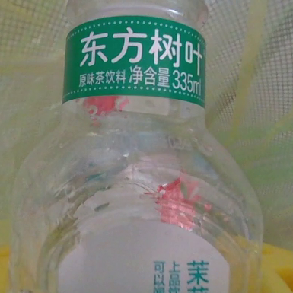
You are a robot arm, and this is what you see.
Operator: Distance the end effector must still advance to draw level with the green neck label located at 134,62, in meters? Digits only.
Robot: 0.007
